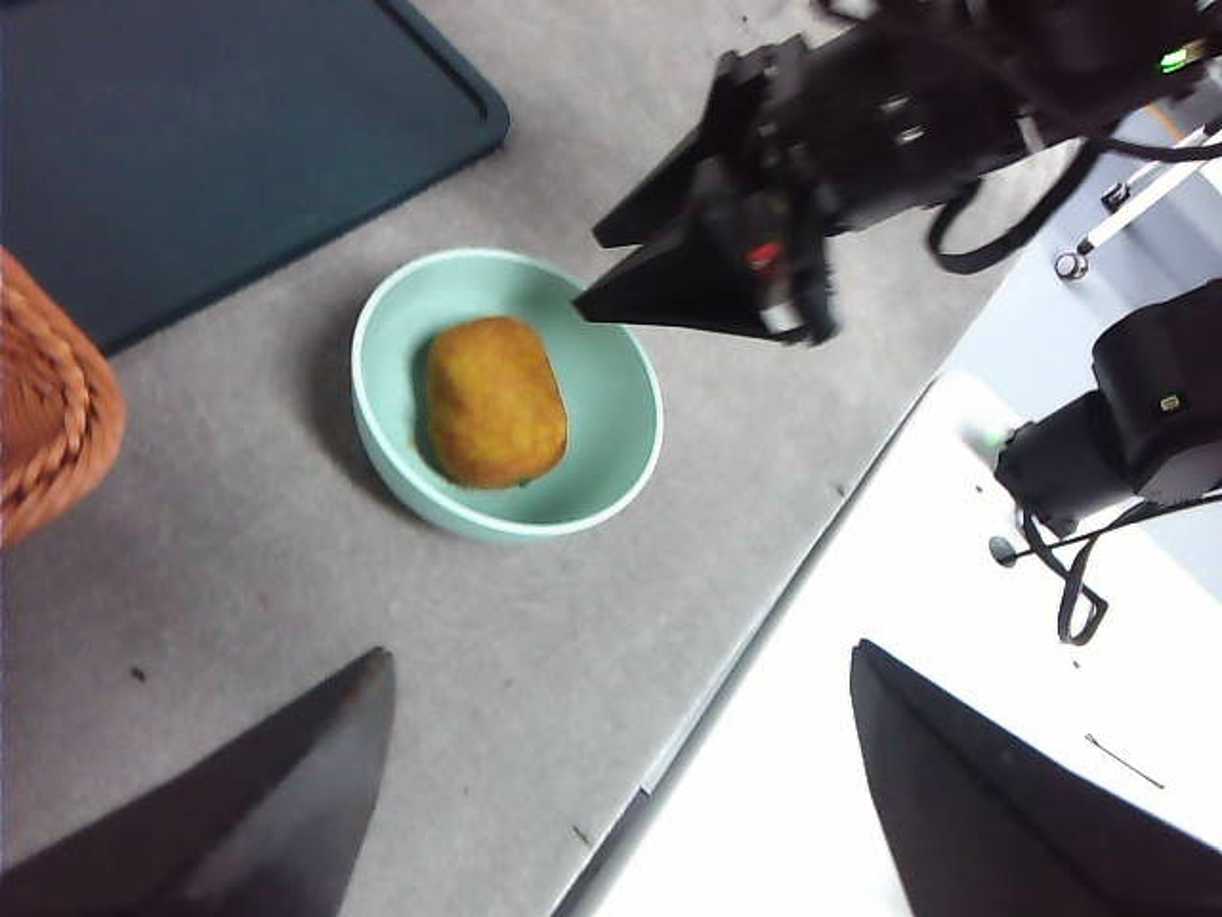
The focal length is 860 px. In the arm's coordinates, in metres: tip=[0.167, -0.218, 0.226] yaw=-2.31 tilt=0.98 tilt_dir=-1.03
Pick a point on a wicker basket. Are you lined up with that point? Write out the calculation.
Wicker basket: pixel (62, 419)
Spot straight below the gripper: (384, 866)
Offset right in the image ≈ -0.115 m
Offset up in the image ≈ 0.099 m
Image right, in the arm's axes = (cos(yaw), sin(yaw)) = (cos(-2.31), sin(-2.31)) = (-0.674, -0.739)
Image up, in the arm's axes = (-sin(yaw), cos(yaw)) = (0.739, -0.674)
Move = offset right × image right + offset up × image up = -0.115 × (-0.674, -0.739) + 0.099 × (0.739, -0.674) = (0.151, 0.018) m
New position = tip + move = (0.167, -0.218) + (0.151, 0.018) = (0.318, -0.200) m
Length of the move = √(0.151² + 0.018²) = 0.152 m
Lined up (within 0.02 m)? 0.152 ≥ 0.02, so no
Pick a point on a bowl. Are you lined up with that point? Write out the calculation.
Bowl: pixel (443, 291)
Spot straight below the gripper: (384, 866)
Offset right in the image ≈ -0.014 m (measured in the arm's xy plane; from this camera angle, the point appears right of the landing spot)
Offset up in the image ≈ 0.202 m
Image right, in the arm's axes = (cos(yaw), sin(yaw)) = (cos(-2.31), sin(-2.31)) = (-0.674, -0.739)
Image up, in the arm's axes = (-sin(yaw), cos(yaw)) = (0.739, -0.674)
Move = offset right × image right + offset up × image up = -0.014 × (-0.674, -0.739) + 0.202 × (0.739, -0.674) = (0.159, -0.126) m
New position = tip + move = (0.167, -0.218) + (0.159, -0.126) = (0.326, -0.344) m
Length of the move = √(0.159² + (-0.126)²) = 0.203 m
Lined up (within 0.02 m)? 0.203 ≥ 0.02, so no
